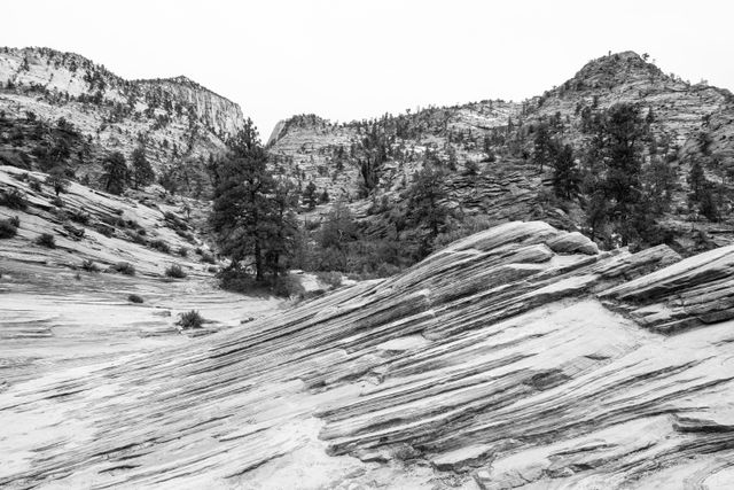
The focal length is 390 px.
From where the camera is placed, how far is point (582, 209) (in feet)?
166

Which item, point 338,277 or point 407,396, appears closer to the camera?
point 407,396

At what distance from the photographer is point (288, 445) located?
27.6 ft

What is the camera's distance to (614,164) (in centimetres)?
4359

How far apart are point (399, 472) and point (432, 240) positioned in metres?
40.4

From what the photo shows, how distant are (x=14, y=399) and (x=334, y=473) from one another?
11.3 meters

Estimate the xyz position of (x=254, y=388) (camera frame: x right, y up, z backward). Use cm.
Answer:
(-332, -421, -1151)

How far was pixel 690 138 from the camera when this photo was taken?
64.8m

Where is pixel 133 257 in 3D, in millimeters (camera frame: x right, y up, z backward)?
(-18020, -974, -30266)

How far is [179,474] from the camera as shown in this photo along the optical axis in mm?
8188

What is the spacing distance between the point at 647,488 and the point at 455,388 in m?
3.64

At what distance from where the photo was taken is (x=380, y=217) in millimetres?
62469

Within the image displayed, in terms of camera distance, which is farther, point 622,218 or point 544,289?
point 622,218

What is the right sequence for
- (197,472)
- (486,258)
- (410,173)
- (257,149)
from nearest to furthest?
(197,472)
(486,258)
(257,149)
(410,173)

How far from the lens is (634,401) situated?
275 inches

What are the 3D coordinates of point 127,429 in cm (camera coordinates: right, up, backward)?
(-634, -490, -1040)

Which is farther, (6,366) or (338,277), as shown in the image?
(338,277)

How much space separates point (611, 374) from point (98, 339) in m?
19.5

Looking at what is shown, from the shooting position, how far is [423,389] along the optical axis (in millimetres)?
8883

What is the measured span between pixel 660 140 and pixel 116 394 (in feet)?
283

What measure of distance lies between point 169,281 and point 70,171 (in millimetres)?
44597

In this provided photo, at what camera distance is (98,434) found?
1037 centimetres

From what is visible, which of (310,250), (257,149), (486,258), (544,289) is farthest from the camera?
(310,250)
